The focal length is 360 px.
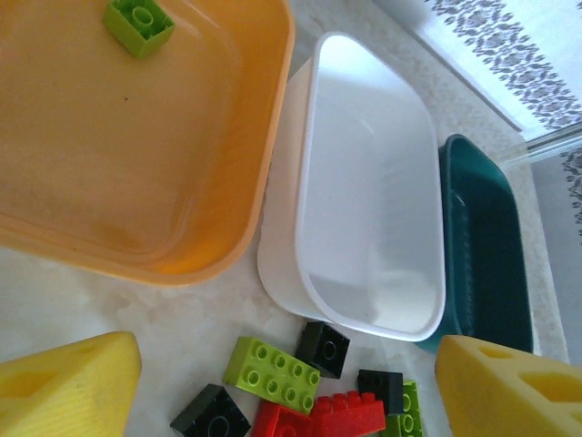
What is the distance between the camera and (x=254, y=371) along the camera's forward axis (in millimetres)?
223

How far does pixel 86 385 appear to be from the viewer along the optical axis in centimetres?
7.1

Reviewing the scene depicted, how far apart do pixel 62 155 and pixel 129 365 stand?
164mm

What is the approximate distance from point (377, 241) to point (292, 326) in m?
0.13

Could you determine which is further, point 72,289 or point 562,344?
point 562,344

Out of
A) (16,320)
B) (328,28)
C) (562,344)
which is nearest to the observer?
(16,320)

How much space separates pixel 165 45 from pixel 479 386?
0.924 feet

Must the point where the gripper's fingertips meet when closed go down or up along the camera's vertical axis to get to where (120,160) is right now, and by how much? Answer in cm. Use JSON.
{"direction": "up", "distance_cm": 7.2}

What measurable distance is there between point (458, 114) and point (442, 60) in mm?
99

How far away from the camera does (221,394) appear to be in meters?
0.21

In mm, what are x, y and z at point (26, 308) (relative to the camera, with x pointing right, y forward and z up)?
(-132, 181, -44)

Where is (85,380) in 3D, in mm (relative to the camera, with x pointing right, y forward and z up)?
(-40, 70, -31)

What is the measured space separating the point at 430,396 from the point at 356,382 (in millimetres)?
112

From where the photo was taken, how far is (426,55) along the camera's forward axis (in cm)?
55.7

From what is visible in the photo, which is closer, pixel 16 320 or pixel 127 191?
pixel 16 320

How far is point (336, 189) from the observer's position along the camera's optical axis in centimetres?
34.3

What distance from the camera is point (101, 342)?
3.27 inches

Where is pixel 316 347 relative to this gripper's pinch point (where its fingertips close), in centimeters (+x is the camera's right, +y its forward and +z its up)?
(2.2, 16.4, -5.6)

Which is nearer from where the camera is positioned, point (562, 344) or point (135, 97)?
point (135, 97)

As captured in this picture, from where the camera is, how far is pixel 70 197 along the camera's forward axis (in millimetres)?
202

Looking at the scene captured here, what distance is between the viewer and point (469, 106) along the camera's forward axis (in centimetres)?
61.2

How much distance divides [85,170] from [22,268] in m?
0.06

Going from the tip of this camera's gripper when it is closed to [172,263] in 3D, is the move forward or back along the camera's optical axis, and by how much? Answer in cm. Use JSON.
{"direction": "forward", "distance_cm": 12.2}

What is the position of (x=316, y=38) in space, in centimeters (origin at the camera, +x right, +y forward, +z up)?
(3.5, 38.9, 19.9)

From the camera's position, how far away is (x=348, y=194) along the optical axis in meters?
0.35

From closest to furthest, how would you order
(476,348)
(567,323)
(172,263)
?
(476,348)
(172,263)
(567,323)

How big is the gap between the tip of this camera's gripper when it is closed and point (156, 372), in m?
0.15
